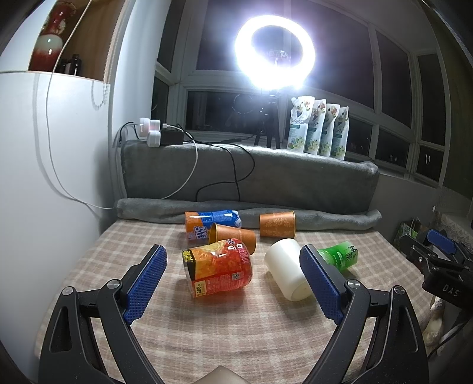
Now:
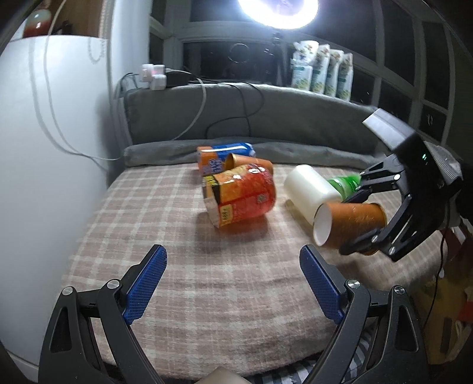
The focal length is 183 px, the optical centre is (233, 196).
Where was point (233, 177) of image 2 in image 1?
[209, 254]
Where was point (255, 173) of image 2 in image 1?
[231, 251]
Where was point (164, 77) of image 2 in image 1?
[159, 134]
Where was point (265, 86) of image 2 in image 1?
[257, 149]
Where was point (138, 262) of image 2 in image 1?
hidden
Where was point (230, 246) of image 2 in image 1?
[203, 316]
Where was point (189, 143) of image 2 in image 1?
[179, 204]
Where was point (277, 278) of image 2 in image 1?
[243, 350]
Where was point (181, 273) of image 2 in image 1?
[154, 334]
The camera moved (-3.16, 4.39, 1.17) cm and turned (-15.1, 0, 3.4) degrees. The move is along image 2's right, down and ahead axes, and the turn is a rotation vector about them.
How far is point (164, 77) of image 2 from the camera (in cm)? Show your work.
Same point in image 1: (159, 134)
Lens distortion: too large to triangulate
Depth ≈ 36.3 cm
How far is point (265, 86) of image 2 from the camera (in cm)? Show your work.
Same point in image 1: (257, 149)
Lens distortion: too large to triangulate
Depth ≈ 41.3 cm
